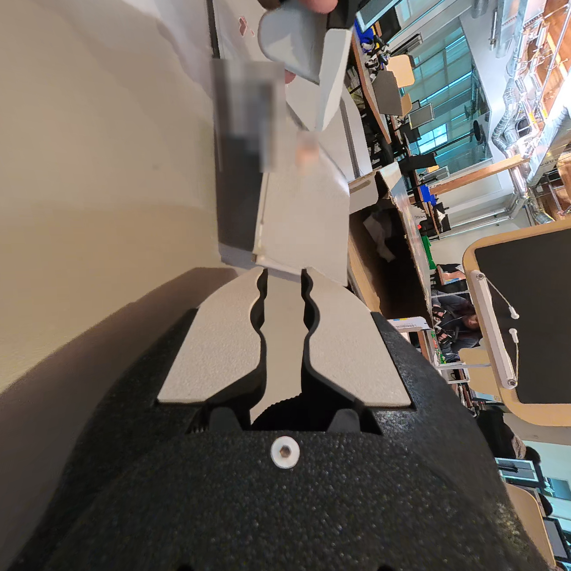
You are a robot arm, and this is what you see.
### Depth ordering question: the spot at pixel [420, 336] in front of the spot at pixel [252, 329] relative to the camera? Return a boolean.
false

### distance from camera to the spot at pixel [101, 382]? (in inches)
4.0 inches

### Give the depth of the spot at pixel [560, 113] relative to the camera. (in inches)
133.6 inches

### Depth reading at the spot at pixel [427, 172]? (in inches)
146.7 inches

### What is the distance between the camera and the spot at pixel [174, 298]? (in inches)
5.4 inches

